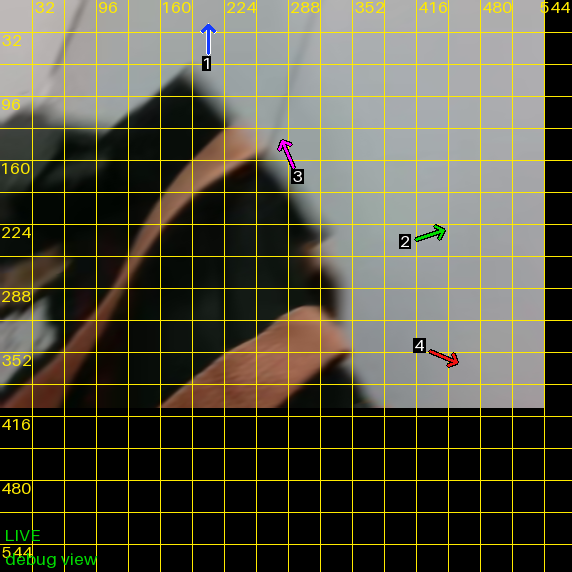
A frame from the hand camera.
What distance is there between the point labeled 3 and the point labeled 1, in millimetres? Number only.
231
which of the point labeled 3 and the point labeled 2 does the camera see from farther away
point labeled 3
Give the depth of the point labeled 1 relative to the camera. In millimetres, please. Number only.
877
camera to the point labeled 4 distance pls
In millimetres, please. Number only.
600
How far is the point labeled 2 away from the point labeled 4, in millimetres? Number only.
134
